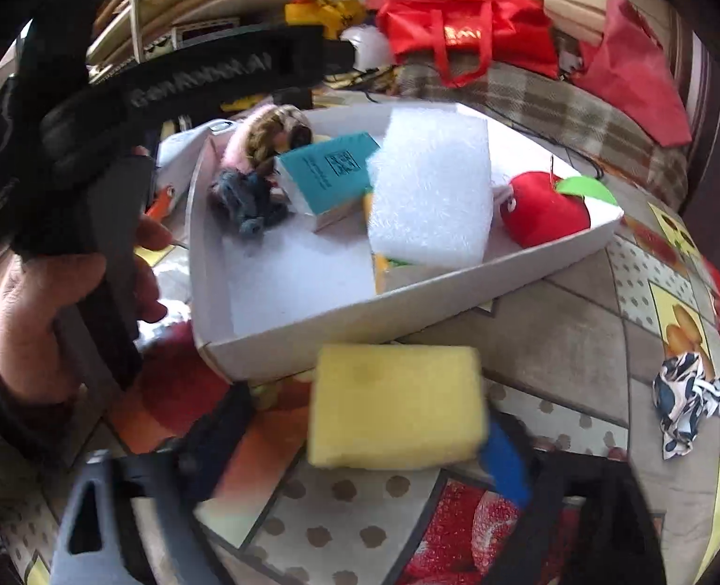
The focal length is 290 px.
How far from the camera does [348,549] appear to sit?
0.073 m

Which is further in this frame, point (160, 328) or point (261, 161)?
point (261, 161)

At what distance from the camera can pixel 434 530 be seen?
77mm

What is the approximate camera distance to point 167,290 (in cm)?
15.4

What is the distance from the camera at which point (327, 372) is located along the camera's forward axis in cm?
9.7

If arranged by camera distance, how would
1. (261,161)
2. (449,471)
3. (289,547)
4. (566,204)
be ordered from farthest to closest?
(261,161), (566,204), (449,471), (289,547)

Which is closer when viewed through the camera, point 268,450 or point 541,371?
point 268,450

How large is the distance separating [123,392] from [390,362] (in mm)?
138

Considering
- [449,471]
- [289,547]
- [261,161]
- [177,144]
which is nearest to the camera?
[289,547]

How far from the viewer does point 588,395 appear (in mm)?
109

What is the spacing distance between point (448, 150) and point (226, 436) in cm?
14.4

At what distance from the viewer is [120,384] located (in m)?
0.103

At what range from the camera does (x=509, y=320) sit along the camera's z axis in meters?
0.142

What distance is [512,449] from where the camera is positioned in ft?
0.218

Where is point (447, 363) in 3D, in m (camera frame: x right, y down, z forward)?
(0.031, 0.025, 0.097)

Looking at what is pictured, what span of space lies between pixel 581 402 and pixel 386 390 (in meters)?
0.108

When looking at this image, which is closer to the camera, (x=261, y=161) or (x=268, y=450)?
(x=268, y=450)

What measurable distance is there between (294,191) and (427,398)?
0.137 metres

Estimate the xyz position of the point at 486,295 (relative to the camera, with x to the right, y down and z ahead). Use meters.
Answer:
(0.064, 0.001, 0.136)

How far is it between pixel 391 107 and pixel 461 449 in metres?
0.326

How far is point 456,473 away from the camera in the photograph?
92 mm

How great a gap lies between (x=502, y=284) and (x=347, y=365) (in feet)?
0.288

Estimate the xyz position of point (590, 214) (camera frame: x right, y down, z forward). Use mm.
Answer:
(200, -70, 186)
